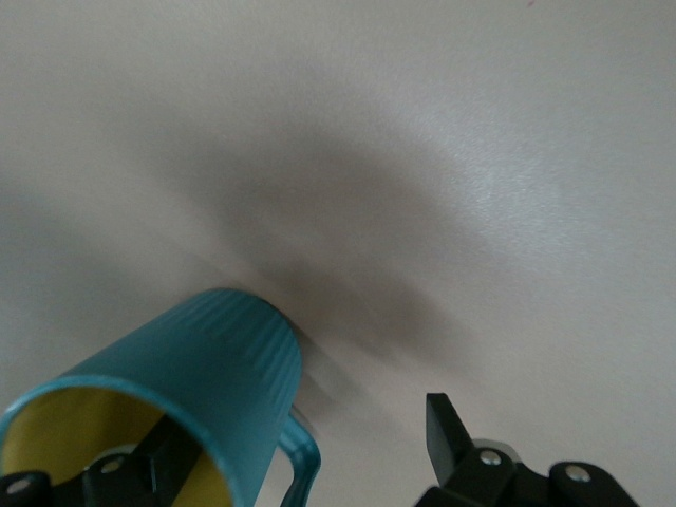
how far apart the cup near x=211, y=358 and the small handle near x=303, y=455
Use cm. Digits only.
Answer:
10.1
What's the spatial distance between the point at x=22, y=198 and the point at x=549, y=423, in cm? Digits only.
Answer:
28.7
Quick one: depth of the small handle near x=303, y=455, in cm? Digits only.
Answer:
21.3
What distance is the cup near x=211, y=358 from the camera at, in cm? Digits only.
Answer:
14.4
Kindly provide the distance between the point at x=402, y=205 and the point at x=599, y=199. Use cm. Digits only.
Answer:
8.3
